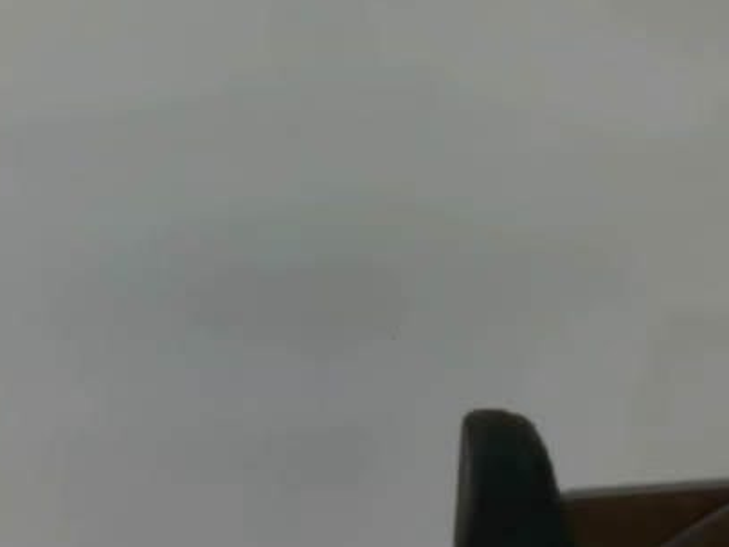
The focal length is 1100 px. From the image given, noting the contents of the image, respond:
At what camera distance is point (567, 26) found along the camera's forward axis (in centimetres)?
56.0

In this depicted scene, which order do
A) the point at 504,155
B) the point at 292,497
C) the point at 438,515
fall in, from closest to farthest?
1. the point at 438,515
2. the point at 292,497
3. the point at 504,155

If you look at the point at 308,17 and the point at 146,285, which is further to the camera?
the point at 308,17

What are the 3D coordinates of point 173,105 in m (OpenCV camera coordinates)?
(-0.094, -0.083, 0.535)

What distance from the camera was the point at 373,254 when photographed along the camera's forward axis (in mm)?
507

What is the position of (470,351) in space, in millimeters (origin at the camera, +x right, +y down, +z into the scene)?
(47, 35, 490)

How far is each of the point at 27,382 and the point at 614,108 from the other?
30.4 centimetres

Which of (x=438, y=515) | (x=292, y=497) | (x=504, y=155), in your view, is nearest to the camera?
(x=438, y=515)

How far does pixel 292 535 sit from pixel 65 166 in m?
0.20

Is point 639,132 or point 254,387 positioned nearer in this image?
point 254,387

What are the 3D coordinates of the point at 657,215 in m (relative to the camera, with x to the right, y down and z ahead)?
(0.136, -0.027, 0.519)

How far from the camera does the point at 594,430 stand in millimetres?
478

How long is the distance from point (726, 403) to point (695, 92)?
15.7 centimetres

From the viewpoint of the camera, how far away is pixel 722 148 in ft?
1.75

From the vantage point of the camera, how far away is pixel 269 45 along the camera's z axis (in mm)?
550

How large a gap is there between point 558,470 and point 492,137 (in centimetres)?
16.2

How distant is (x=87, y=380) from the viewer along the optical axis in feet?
1.57

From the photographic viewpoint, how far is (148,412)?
47.4cm

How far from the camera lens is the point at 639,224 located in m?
0.52

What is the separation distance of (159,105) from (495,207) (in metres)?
0.17

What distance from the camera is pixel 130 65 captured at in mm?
543

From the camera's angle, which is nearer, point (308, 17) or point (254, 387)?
point (254, 387)

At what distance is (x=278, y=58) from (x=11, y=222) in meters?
0.15
